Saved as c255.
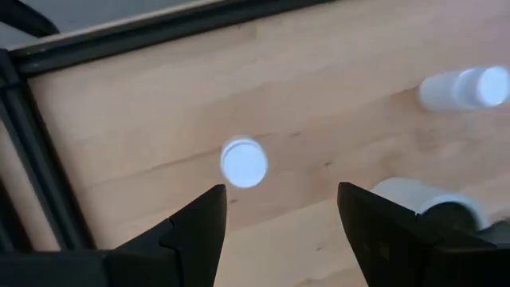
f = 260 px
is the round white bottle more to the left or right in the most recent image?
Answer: right
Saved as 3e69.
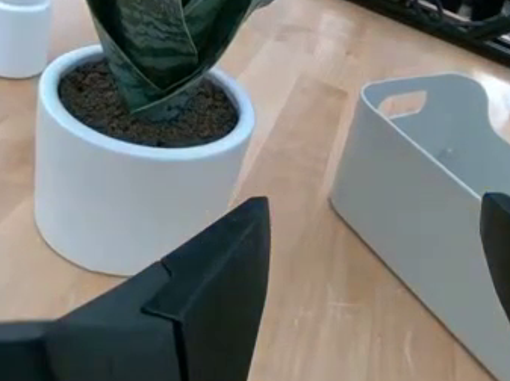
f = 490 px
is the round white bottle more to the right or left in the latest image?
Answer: left
